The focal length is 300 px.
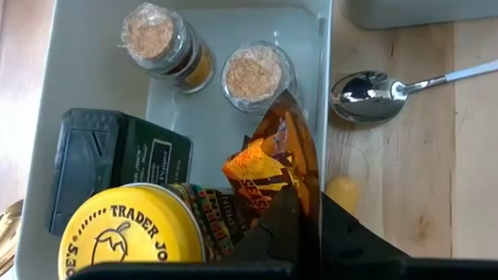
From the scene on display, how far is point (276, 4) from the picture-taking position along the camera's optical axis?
20.7 centimetres

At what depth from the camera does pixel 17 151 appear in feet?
0.81

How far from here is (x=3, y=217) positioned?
0.733 ft

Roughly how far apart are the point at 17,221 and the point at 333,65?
0.803 ft

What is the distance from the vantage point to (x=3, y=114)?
10.06 inches

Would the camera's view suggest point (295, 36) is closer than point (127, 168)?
No

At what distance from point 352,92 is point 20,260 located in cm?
18.5

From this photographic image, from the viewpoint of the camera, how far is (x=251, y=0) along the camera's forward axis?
205 millimetres

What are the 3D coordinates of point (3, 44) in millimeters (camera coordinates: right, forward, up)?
(-205, 265, 80)

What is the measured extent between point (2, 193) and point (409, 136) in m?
0.30

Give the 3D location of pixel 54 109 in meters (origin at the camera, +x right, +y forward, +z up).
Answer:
(-0.097, 0.156, 0.015)

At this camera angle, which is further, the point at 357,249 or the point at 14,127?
the point at 14,127

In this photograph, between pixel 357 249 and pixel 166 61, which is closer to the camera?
pixel 357 249

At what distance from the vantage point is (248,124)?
205 millimetres

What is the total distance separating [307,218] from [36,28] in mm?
287

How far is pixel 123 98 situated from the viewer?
20.7cm

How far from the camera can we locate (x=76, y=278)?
3.7 cm
